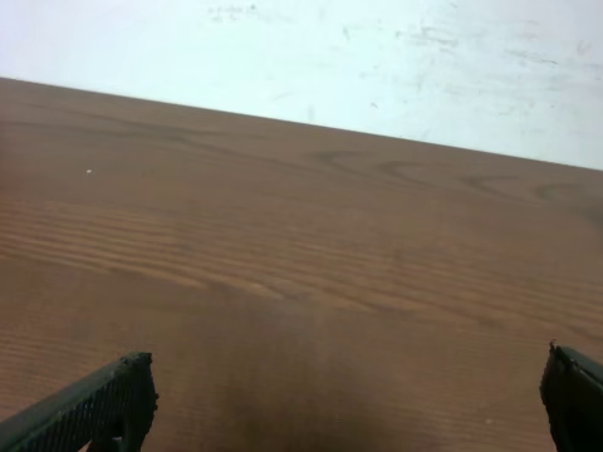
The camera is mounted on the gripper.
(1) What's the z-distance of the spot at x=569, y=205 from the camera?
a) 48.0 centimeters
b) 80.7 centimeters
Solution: a
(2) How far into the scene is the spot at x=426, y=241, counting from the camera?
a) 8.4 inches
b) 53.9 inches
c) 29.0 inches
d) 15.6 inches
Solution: d
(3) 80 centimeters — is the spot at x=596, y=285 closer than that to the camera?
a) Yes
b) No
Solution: a
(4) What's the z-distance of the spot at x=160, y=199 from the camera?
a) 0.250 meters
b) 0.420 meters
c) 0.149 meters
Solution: b
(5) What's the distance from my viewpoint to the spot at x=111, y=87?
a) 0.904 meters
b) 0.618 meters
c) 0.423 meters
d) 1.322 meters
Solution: b
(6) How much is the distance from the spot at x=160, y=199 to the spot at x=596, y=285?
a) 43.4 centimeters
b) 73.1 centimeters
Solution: a
